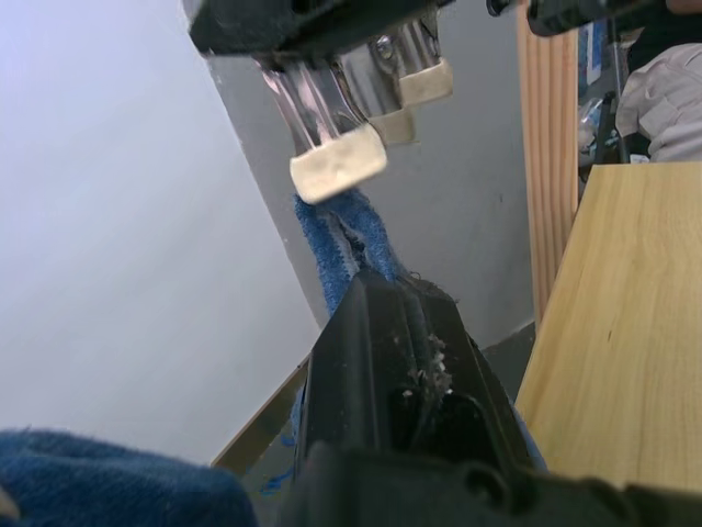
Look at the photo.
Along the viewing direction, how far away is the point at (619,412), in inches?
Approx. 9.8 in.

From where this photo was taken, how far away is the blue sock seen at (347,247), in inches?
Approx. 4.3 in.

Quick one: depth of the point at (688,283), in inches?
Approx. 11.5 in.

